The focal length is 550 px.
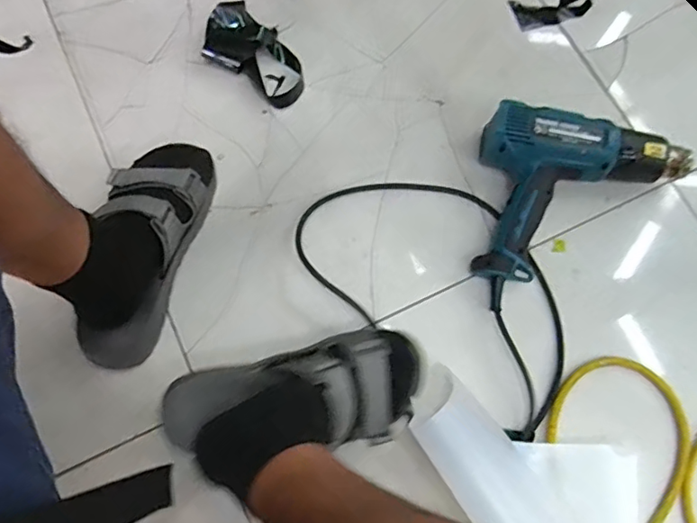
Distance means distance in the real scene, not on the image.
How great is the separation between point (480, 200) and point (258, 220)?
0.851 ft

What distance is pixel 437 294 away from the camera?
612 mm

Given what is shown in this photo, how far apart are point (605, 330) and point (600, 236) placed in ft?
0.370

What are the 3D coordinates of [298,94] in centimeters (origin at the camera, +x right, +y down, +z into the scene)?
(-6.2, -20.8, 68.4)

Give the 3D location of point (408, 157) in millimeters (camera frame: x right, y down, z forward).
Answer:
(72, -125, 665)

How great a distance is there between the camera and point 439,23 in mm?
734

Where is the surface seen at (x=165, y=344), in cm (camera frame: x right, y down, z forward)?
(-19.5, 8.8, 58.8)

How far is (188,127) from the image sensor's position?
2.216 feet

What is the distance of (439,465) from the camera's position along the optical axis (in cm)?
53.2

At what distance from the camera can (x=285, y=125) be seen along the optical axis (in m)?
0.674

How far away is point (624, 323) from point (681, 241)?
12.9 cm

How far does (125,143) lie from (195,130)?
8.2 centimetres

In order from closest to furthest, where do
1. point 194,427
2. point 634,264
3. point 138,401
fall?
point 194,427 → point 138,401 → point 634,264

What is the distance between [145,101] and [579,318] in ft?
1.900

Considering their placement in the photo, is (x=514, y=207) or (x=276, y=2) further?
(x=276, y=2)

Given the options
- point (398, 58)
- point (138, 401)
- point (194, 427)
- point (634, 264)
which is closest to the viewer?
point (194, 427)

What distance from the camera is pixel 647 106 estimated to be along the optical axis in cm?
69.9

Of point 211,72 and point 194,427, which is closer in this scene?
point 194,427

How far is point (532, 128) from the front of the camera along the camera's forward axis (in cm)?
60.0

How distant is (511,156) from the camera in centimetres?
61.1

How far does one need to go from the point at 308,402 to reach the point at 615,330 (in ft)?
1.198

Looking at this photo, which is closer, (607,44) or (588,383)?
(588,383)

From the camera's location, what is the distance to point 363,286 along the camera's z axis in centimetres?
61.6
